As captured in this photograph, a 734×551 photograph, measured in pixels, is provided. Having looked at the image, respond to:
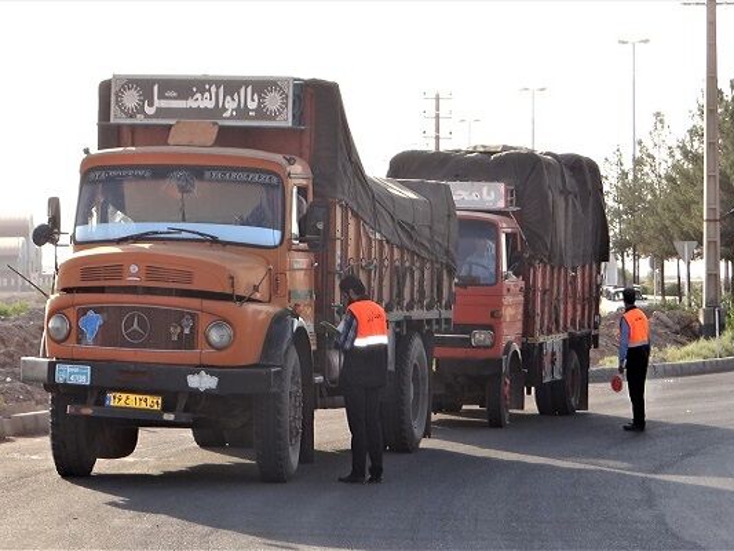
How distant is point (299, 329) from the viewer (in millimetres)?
16188

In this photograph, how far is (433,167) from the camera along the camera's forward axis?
25593 mm

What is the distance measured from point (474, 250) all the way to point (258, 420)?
854cm

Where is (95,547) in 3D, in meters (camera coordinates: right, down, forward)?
(-1.68, 1.69, 11.66)

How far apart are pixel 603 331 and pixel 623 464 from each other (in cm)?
3331

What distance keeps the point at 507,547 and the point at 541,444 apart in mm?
9038

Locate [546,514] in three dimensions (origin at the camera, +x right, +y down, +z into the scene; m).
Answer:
(1.33, 1.77, 13.92)

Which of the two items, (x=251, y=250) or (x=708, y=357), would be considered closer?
(x=251, y=250)

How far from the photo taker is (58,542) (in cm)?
1184

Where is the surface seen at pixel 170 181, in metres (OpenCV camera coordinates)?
(-1.71, -0.82, 16.28)

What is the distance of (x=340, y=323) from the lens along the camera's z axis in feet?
53.8

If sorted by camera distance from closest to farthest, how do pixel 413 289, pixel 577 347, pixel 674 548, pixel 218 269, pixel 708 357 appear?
pixel 674 548 → pixel 218 269 → pixel 413 289 → pixel 577 347 → pixel 708 357

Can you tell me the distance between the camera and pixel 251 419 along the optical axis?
52.6 ft

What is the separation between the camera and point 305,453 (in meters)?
16.8

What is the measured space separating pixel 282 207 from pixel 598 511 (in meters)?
4.03

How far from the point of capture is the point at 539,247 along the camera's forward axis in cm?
2484

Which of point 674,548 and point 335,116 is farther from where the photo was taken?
point 335,116

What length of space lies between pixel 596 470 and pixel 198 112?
502cm

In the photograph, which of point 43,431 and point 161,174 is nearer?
point 161,174

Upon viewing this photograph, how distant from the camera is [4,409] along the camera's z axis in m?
22.3

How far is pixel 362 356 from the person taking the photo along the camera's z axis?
52.6 feet

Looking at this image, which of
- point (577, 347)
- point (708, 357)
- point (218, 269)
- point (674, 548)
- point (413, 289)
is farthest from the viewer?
point (708, 357)

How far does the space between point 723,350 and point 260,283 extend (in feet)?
96.5
